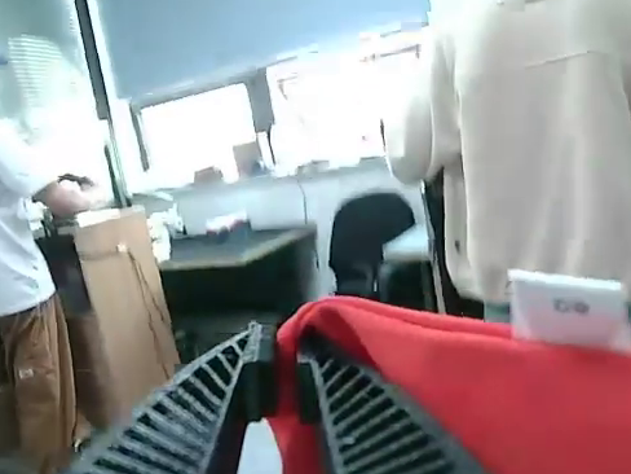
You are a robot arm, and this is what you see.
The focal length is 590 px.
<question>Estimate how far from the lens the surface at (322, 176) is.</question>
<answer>260 centimeters</answer>
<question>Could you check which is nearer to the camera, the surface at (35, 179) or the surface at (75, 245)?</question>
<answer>The surface at (35, 179)</answer>
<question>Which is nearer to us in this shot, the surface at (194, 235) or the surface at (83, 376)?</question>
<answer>The surface at (83, 376)</answer>
